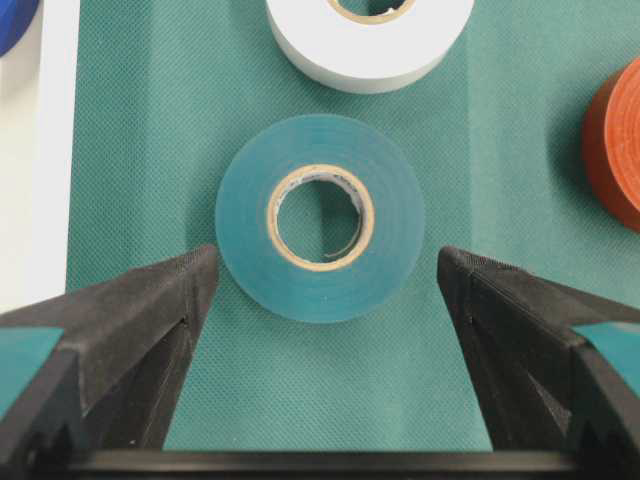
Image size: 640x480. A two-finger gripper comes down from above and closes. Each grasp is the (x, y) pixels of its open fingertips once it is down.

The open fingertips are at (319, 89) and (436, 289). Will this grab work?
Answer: No

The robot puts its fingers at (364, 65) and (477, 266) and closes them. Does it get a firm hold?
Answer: No

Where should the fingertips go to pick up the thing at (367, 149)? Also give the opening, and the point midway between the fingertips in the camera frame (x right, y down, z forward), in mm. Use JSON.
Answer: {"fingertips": [[208, 163], [429, 278]], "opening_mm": 90, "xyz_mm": [3, -5, 230]}

